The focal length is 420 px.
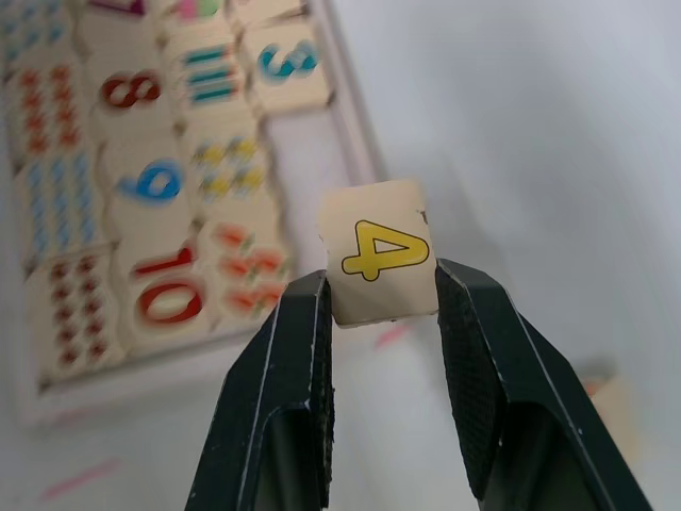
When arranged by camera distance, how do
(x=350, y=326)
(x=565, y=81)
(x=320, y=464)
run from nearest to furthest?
(x=320, y=464), (x=350, y=326), (x=565, y=81)

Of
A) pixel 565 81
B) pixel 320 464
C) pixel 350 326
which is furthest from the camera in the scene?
pixel 565 81

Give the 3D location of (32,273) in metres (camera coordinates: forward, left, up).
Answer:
(0.134, 0.101, -0.006)

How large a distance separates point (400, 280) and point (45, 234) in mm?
119

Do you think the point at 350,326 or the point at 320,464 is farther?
the point at 350,326

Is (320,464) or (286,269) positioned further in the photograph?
(286,269)

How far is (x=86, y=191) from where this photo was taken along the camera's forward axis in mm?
139

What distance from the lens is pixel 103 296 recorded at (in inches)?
5.24

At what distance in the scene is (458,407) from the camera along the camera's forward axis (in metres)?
0.08

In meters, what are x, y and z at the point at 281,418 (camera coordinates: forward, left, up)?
(0.060, 0.009, -0.024)

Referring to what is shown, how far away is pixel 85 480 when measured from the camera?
127 mm

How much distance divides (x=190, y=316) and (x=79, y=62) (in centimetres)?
10.1

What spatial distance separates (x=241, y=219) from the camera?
140 millimetres

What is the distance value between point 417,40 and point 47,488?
201 mm

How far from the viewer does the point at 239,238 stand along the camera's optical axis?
0.14m

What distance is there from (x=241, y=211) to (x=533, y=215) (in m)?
0.10

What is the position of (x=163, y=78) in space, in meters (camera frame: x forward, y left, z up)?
(0.148, 0.064, 0.063)

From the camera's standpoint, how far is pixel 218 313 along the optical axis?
5.30 inches

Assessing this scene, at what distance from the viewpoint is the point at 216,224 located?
139 mm

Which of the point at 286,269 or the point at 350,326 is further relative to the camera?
the point at 286,269

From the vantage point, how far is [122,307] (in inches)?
5.23

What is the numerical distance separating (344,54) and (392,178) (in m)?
0.05

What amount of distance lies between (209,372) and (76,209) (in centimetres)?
7.1
